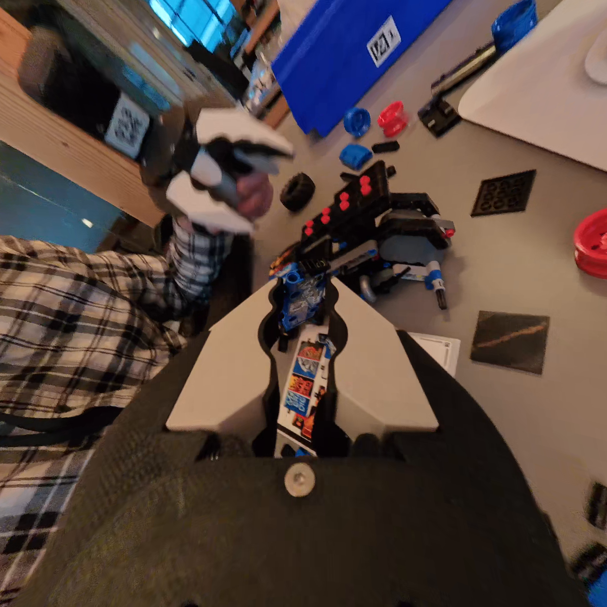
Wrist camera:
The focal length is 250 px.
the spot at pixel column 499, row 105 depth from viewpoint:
21.6 centimetres
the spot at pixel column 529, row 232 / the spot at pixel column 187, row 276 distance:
44.5 centimetres
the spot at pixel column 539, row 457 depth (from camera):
12.0 centimetres
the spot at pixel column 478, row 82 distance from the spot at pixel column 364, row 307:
28.7 centimetres
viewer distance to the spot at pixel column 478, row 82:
24.2 centimetres
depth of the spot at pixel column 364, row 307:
10.7 centimetres
